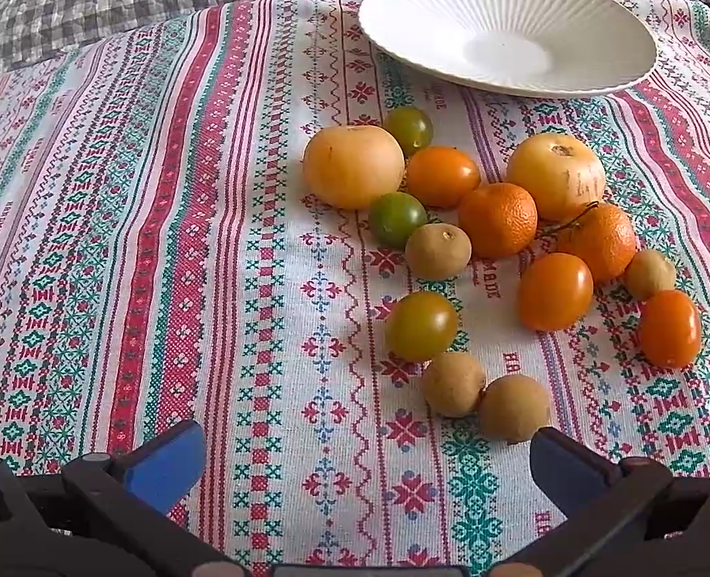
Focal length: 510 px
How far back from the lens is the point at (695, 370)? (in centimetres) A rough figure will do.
About 19 cm.
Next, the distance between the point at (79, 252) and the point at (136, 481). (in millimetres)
They're about 208 mm apart.
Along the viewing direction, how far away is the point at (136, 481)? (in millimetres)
Estimated at 98 mm.
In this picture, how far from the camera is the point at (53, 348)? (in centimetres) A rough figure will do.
Maybe 23 cm.
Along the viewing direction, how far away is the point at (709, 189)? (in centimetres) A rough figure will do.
That's 25 cm.
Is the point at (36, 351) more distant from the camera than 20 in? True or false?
False.
